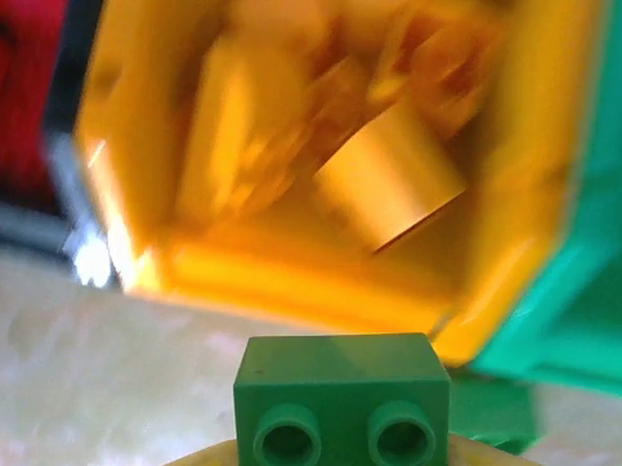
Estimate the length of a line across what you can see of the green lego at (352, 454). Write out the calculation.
Real span ≈ 3.1 cm
Endpoints: (238, 454), (447, 454)
Span in pixels = 447 - 238 = 209 px
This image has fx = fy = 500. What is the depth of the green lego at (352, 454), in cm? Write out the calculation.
Distance from the camera = focal length · real span / span in pixels = 500 · 3.1 / 209 = 7.4 cm
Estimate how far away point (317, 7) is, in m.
0.166
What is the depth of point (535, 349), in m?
0.153
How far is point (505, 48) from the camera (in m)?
0.157
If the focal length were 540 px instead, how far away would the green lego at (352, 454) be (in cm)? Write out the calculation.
Distance from the camera = focal length · real span / span in pixels = 540 · 3.1 / 209 = 8.0 cm
